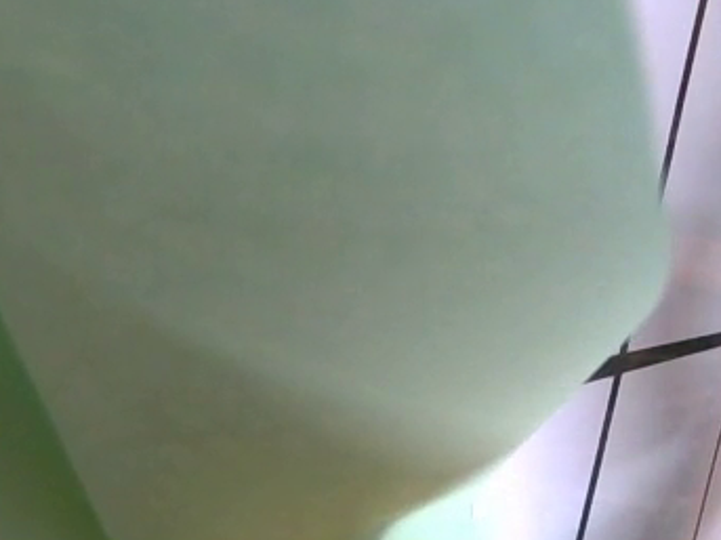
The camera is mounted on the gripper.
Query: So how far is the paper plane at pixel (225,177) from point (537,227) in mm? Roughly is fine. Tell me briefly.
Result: Just about 58 mm.
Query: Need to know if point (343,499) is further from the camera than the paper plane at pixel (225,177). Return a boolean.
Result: True
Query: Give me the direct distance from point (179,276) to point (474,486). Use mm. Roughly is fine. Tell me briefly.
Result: Approximately 65 mm.
